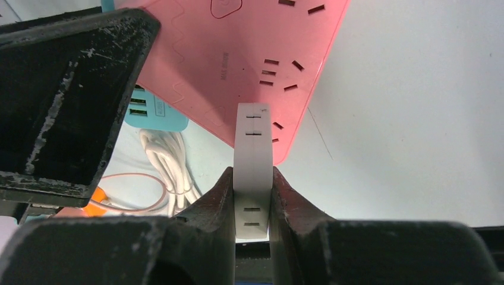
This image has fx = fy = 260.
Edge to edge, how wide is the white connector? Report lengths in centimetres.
1.7 centimetres
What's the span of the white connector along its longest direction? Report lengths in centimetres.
6.8 centimetres
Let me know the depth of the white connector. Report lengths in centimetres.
11.1 centimetres
